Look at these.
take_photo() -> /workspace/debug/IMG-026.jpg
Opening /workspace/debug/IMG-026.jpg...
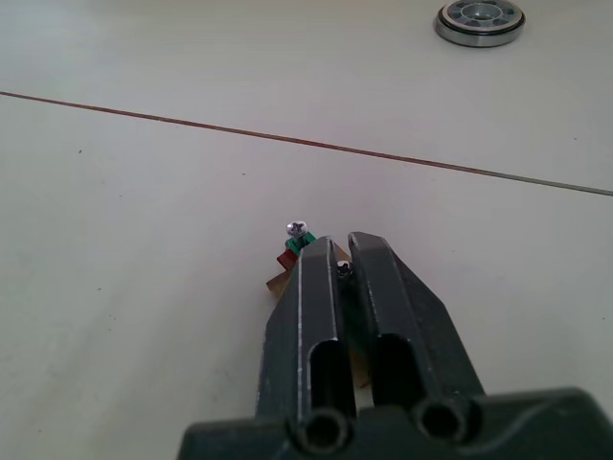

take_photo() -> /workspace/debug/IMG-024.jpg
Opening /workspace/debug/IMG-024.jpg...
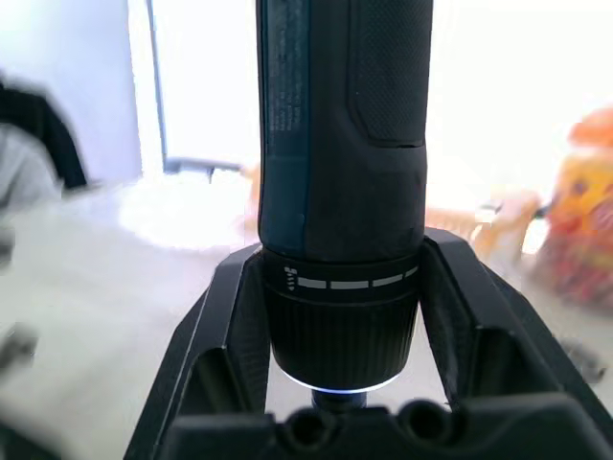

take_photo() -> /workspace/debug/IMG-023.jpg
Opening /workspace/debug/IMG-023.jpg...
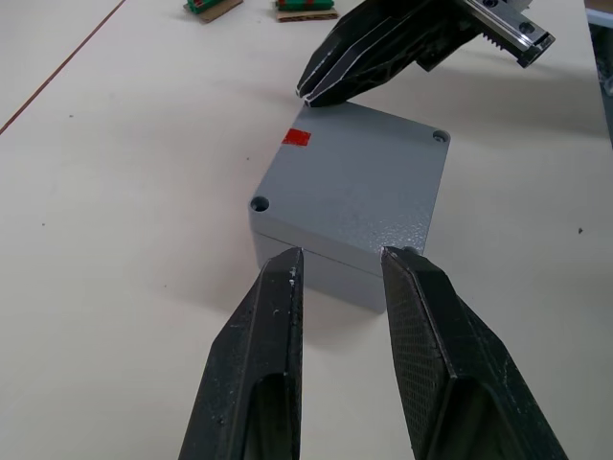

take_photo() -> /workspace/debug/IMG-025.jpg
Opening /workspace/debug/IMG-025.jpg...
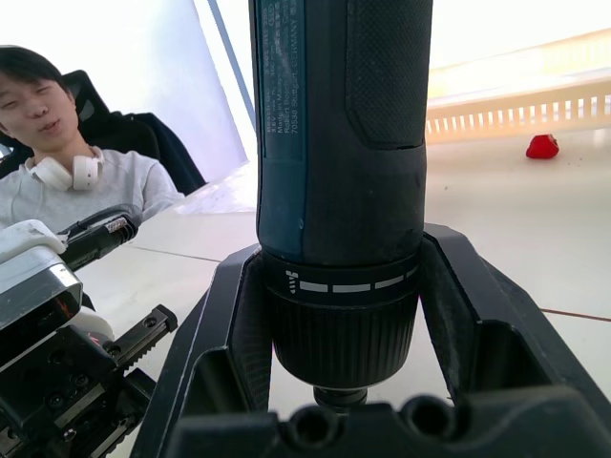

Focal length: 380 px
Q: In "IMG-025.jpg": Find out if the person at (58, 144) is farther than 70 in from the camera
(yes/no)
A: No.
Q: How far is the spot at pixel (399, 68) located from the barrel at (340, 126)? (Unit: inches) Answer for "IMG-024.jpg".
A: I get 0.6 in.
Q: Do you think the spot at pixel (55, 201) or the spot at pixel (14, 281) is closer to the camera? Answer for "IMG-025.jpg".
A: The nearer one is the spot at pixel (14, 281).
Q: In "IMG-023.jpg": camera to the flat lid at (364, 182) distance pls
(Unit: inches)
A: Close to 6.0 in.
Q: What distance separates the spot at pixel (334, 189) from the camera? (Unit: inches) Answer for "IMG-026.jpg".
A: About 6.3 in from the camera.
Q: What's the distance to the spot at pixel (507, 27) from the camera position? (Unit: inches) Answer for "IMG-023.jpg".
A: About 6.0 in.
